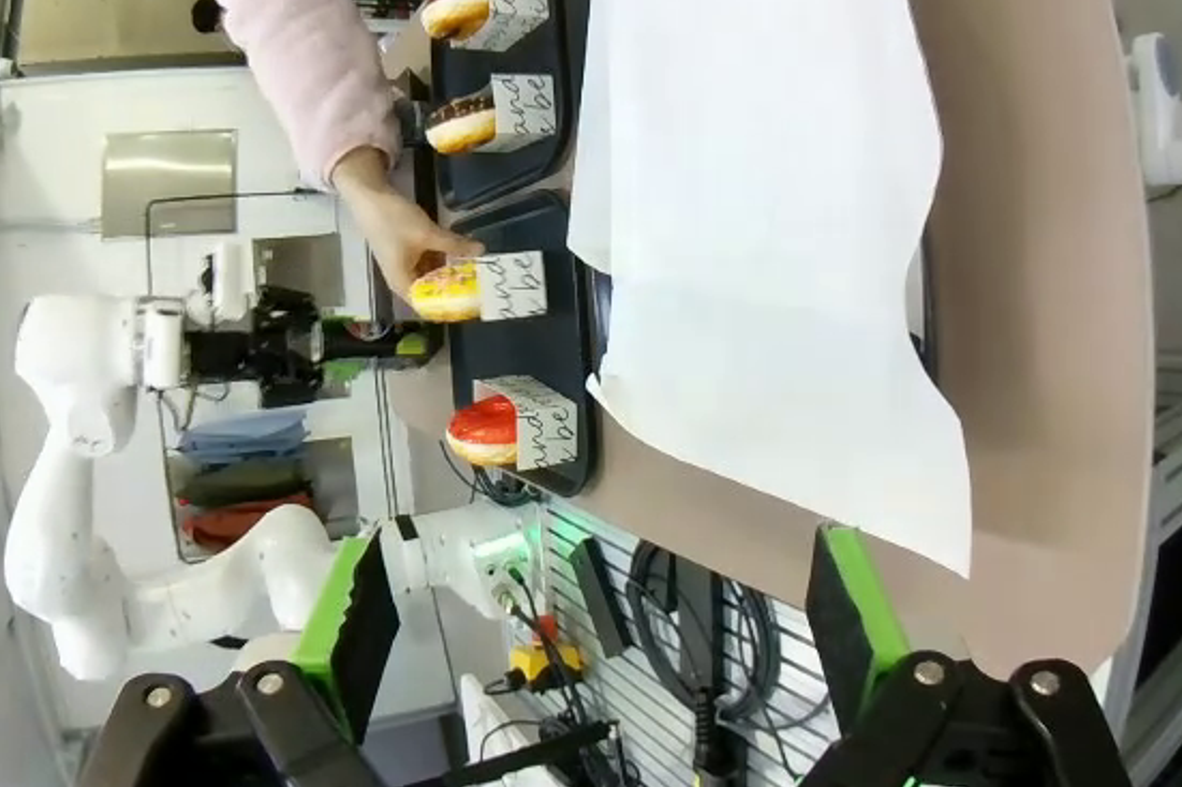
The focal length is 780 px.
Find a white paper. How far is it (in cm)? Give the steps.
Position in the image: (511, 275)
Endpoints: (480, 289), (544, 282)
Apparent size = sqrt((544 - 480)**2 + (289 - 282)**2) = 64 px
True size ~ 5.3 cm
Distance = focal length * true size / apparent size = 780 * 5.3 / 64 = 64.6 cm
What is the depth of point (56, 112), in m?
3.285
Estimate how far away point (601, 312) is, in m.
0.582
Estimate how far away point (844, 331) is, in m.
0.345
